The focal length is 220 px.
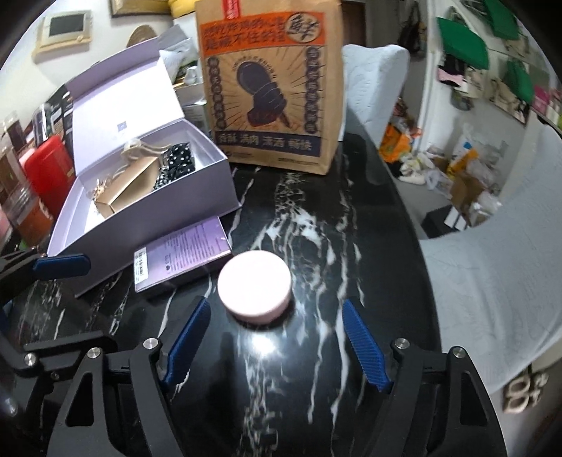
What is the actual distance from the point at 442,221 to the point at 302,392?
1.277m

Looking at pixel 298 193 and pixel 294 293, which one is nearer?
pixel 294 293

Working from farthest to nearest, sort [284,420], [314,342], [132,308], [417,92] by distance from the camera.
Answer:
[417,92], [132,308], [314,342], [284,420]

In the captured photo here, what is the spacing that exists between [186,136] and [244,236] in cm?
25.7

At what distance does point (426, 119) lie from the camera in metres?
1.246

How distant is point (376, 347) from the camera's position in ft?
0.232

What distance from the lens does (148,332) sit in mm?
139

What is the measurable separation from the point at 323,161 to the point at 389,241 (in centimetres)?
11.6

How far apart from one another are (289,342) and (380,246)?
0.113 m

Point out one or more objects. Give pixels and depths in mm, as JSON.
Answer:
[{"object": "open lilac gift box", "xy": [169, 207], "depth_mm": 175}, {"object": "flat purple eyeshadow box", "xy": [181, 252], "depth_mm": 169}, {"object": "black marble worktop", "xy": [316, 217], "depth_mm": 204}, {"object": "round pink compact", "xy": [255, 287], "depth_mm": 138}]

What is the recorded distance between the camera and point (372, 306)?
14.2 cm

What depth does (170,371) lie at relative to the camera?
2.39 inches

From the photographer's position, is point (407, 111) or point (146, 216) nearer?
point (146, 216)

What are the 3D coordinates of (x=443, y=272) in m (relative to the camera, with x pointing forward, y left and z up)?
(0.421, -0.420, -0.081)

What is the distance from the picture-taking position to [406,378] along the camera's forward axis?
0.166 ft

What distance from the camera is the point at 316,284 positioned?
0.521ft

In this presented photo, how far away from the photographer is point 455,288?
38.6 cm

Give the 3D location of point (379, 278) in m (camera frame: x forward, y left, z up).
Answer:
(0.157, -0.081, -0.031)
